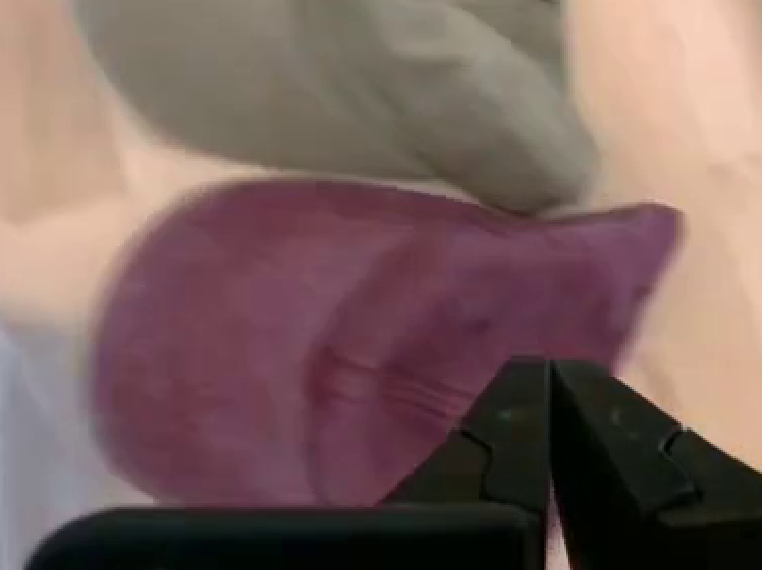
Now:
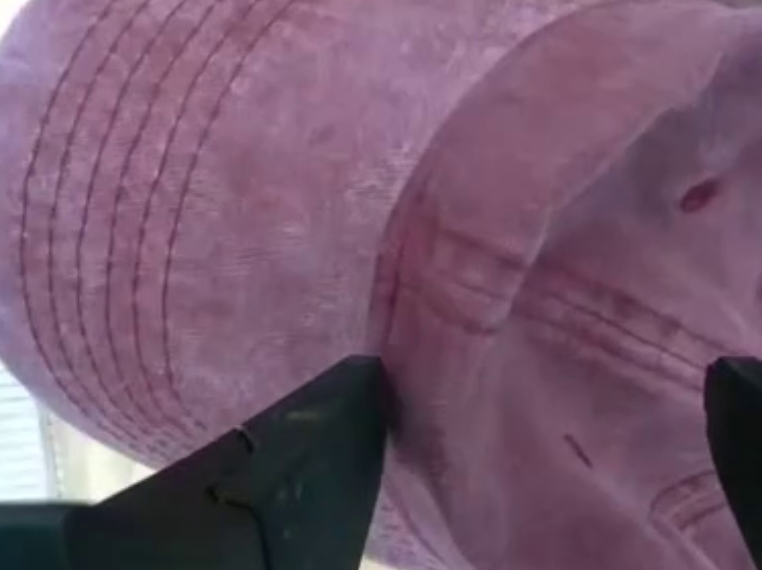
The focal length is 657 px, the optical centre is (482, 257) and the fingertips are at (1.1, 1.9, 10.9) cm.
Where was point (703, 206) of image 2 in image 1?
[486, 331]
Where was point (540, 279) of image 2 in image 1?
[392, 380]
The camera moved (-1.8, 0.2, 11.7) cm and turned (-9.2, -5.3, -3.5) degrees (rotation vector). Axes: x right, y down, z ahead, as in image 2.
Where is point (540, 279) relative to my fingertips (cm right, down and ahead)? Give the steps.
Match in image 1: (392, 380)
Lens distortion: small
Without the rotation = (392, 380) rotated by (9.2, 5.3, 3.5) degrees = (450, 269)
Disparity in x = 450 − 540 = -90 px
Pixels from centre = 450 − 482 = -32 px
Depth = (focal length × move right − pixels from centre × move ahead) ÷ disparity = (657 × (-1.8) − (-32) × 11.7) ÷ (-90) = (-1182.6 − (-374.4)) ÷ (-90) = -808.2 ÷ (-90) = 9.0 cm
Right of the camera = (x − centre x) × depth ÷ focal length = (540 − 482) × 9.0 ÷ 657 = 0.8 cm
Down from the camera = (y − centre y) × depth ÷ focal length = (279 − 257) × 9.0 ÷ 657 = 0.3 cm
From the fingertips = (right, down, depth) − fingertips = (0.8, 0.3, 9.0) − (1.1, 1.9, 10.9) = (-0.3, -1.6, -1.9) cm
Between the fingers? no
